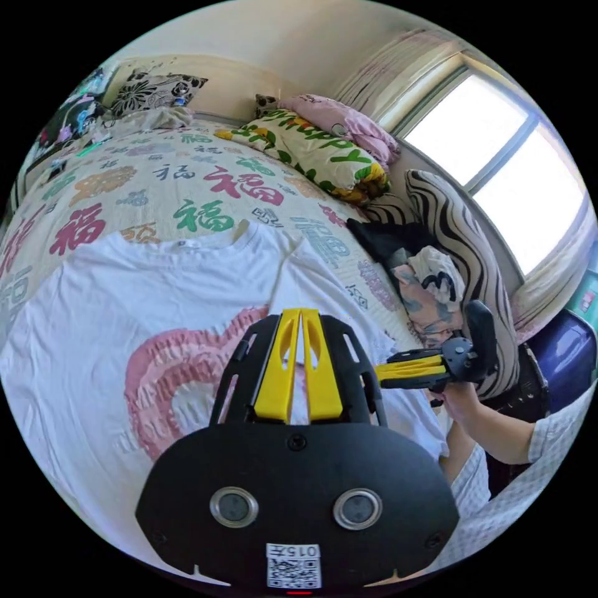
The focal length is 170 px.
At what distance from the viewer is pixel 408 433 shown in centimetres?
22.5

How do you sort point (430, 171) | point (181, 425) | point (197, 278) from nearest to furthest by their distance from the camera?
point (181, 425)
point (197, 278)
point (430, 171)

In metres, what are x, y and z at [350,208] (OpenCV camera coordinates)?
(0.231, -0.460, 0.740)

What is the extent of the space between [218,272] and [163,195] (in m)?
0.227

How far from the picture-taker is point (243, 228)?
27.5 centimetres

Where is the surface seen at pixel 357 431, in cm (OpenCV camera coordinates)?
(1.8, 4.2, 4.7)

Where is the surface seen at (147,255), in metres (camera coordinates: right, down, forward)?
(-0.204, -0.066, 0.171)

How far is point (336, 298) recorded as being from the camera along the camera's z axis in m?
0.311

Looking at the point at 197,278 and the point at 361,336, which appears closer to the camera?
the point at 197,278

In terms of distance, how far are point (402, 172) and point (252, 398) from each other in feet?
4.210

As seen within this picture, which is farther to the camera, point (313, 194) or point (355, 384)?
point (313, 194)

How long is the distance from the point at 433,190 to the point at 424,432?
0.849 metres

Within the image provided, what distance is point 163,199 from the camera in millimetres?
226

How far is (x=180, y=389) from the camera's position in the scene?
0.131 m

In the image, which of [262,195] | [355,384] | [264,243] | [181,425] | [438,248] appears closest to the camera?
[355,384]

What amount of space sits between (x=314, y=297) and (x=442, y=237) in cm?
59.3

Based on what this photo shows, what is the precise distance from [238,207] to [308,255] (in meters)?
0.174

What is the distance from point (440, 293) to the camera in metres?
0.408

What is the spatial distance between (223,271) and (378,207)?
2.822 feet

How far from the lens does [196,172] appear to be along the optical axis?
0.315 m

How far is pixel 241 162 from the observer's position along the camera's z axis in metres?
0.458

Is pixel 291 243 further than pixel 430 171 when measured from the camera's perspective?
No

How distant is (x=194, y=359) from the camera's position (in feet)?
0.495
